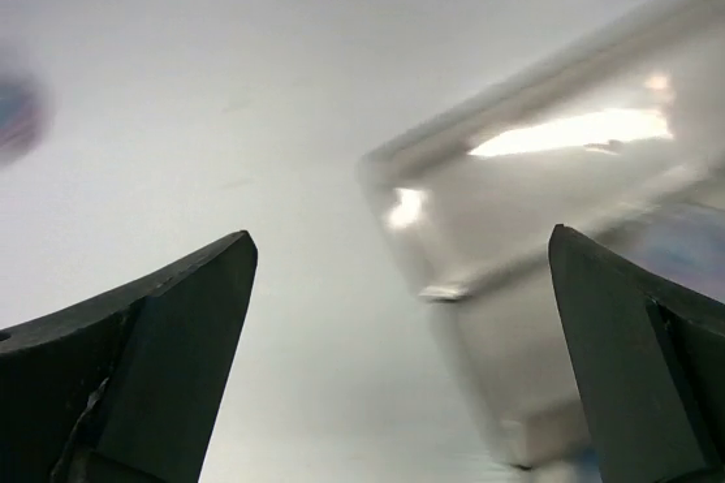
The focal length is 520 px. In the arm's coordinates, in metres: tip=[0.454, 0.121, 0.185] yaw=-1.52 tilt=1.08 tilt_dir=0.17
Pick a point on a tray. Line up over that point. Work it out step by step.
Tray: at (617, 130)
Going straight down, the gripper lands at: (472, 255)
Error right in the picture ≈ 0.084 m
Error up in the picture ≈ 0.067 m
Picture right, in the arm's axes = (cos(yaw), sin(yaw)) = (cos(-1.52), sin(-1.52)) = (0.051, -0.999)
Picture up, in the arm's axes = (-sin(yaw), cos(yaw)) = (0.999, 0.051)
Move = error right * picture right + error up * picture up = 0.084 * (0.051, -0.999) + 0.067 * (0.999, 0.051) = (0.071, -0.080) m
Target = tip + move = (0.454, 0.121) + (0.071, -0.080) = (0.525, 0.041) m
Distance to move = sqrt(0.071^2 + (-0.080)^2) = 0.107 m
Lined up before the move (within 0.02 m)? 0.107 >= 0.02, so no
